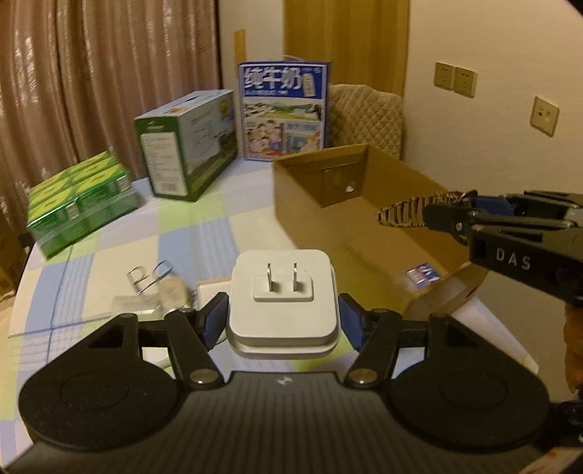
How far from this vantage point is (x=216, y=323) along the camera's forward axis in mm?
117

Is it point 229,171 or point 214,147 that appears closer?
point 214,147

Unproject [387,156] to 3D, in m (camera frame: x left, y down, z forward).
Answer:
(-0.198, -0.145, 0.481)

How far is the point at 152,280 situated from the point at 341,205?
40.2 centimetres

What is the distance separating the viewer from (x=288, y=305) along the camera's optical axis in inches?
5.17

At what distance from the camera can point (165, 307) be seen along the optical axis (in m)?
0.353

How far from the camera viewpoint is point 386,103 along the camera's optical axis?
0.813 meters

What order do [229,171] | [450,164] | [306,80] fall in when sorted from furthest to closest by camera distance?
[450,164] > [229,171] > [306,80]

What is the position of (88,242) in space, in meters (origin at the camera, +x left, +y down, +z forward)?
(0.424, 0.023, 0.480)

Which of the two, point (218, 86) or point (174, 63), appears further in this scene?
point (218, 86)

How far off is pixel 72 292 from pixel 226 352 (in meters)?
0.319

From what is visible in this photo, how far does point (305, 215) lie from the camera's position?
386mm

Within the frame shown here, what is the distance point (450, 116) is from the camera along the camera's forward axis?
0.746 m

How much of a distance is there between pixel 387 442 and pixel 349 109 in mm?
875

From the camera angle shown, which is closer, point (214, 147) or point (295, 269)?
point (295, 269)

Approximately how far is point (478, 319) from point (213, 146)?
0.661 meters

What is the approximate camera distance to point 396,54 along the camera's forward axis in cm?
77.5

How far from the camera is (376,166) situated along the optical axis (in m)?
0.519

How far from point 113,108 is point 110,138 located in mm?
171

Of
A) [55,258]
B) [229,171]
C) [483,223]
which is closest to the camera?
[483,223]

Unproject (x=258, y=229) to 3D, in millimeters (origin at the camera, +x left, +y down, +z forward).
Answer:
(48, -5, 518)

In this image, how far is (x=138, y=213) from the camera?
56.5 centimetres

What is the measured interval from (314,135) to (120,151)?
120.1 centimetres
